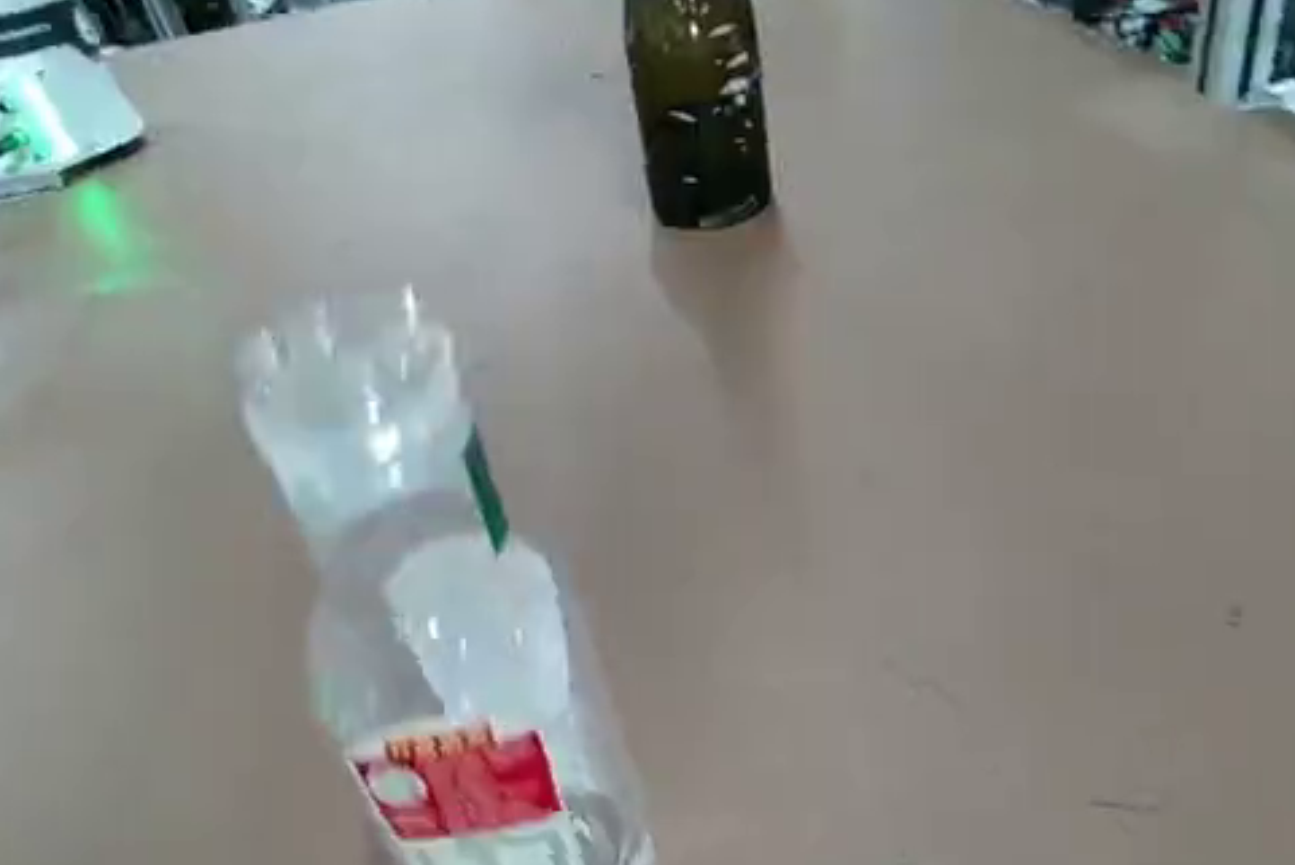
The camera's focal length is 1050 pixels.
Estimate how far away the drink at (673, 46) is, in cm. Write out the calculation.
Physical size ~ 8.1 cm
Endpoints: (629, 53), (754, 35)
Apparent size = sqrt((754 - 629)**2 + (53 - 35)**2) = 126 px
Depth = focal length * physical size / apparent size = 1050 * 8.1 / 126 = 67.5 cm
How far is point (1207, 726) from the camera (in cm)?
33.3
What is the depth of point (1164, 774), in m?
0.322
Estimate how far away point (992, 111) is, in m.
0.803
